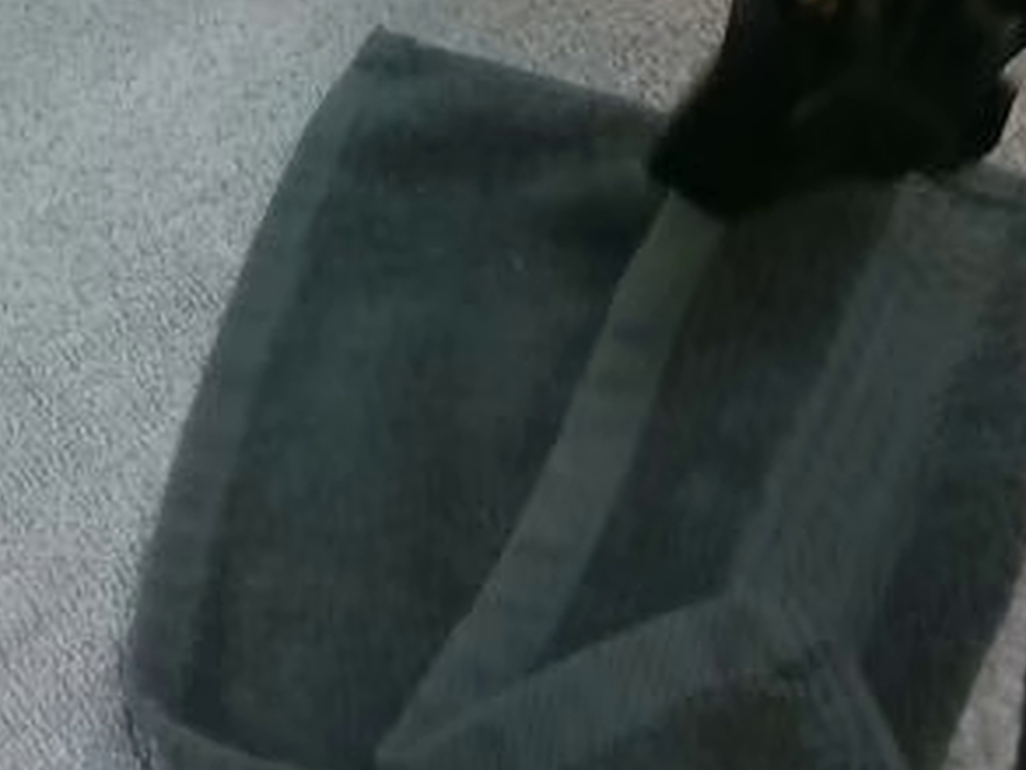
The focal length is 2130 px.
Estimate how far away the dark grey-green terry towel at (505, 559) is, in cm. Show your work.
Physical size ≈ 16.4 cm
Edge pixels: (162, 505), (989, 637)
Size in pixels = √((989 − 162)² + (637 − 505)²) = 837 px
Distance from the camera = focal length × physical size ÷ size in pixels = 2130 × 16.4 ÷ 837 = 41.7 cm
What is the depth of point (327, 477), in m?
0.438
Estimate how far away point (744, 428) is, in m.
0.442
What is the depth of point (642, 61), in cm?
50.9
